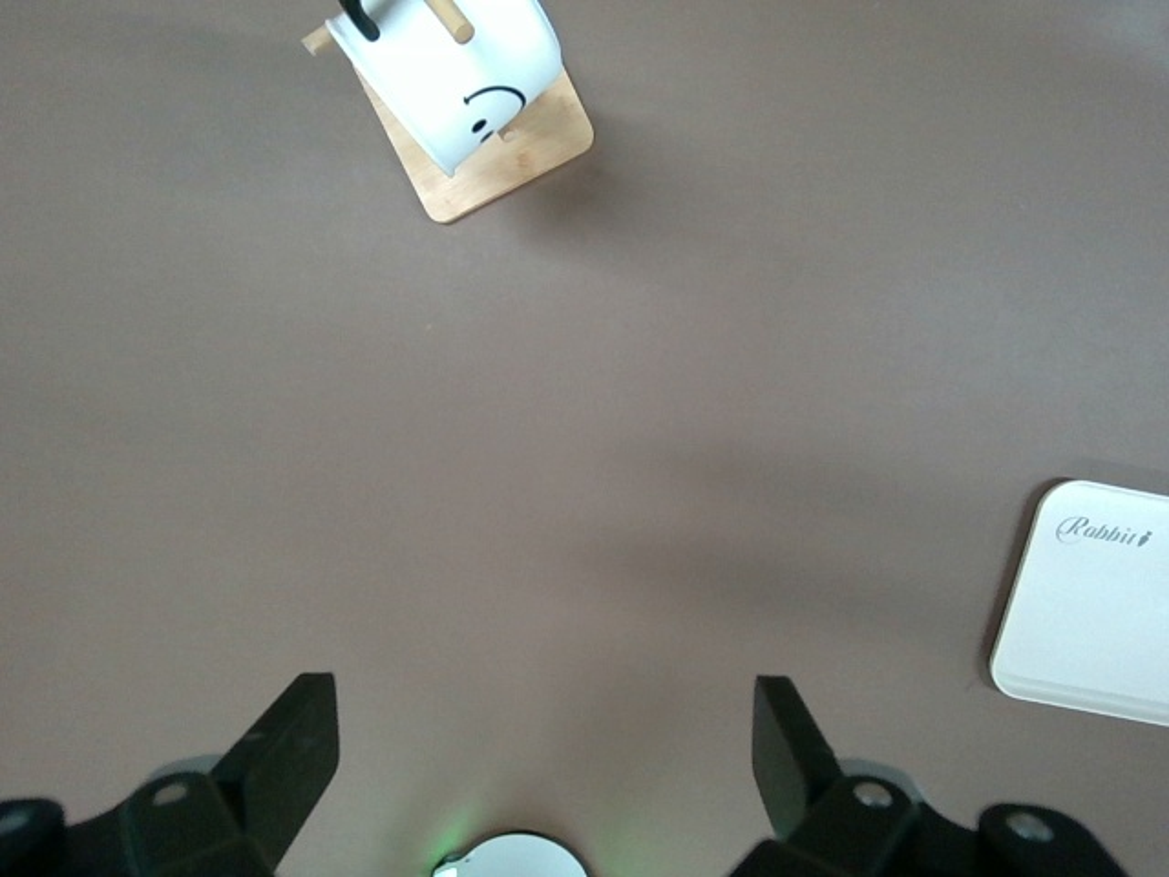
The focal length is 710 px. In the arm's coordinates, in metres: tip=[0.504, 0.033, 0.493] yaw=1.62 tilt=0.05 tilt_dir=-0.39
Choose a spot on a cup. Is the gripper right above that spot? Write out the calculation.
Cup: at (452, 92)
Going straight down, the gripper lands at: (592, 439)
Offset right in the image ≈ -0.060 m
Offset up in the image ≈ 0.210 m
Image right, in the arm's axes = (cos(yaw), sin(yaw)) = (cos(1.62), sin(1.62)) = (-0.049, 0.999)
Image up, in the arm's axes = (-sin(yaw), cos(yaw)) = (-0.999, -0.049)
Move = offset right · image right + offset up · image up = -0.060 · (-0.049, 0.999) + 0.210 · (-0.999, -0.049) = (-0.207, -0.070) m
Target = tip + move = (0.504, 0.033) + (-0.207, -0.070) = (0.297, -0.037) m
Distance to move = √((-0.207)² + (-0.070)²) = 0.219 m
Lined up (within 0.02 m)? 0.219 ≥ 0.02, so no
